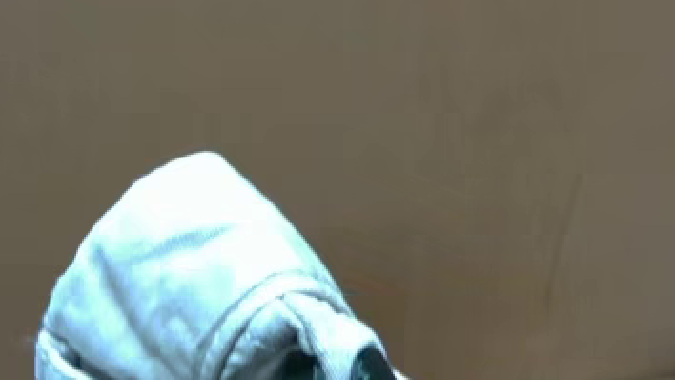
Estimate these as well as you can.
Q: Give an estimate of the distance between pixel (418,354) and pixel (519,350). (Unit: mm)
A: It comes to 112 mm.
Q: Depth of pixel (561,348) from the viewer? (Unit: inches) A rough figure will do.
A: Approximately 27 in.
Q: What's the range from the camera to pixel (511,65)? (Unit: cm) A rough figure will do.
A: That's 44 cm.
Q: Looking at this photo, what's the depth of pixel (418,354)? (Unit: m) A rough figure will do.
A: The depth is 0.66 m.
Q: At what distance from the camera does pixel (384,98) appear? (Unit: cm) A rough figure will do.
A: That's 44 cm.
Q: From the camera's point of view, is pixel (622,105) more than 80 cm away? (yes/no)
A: No.
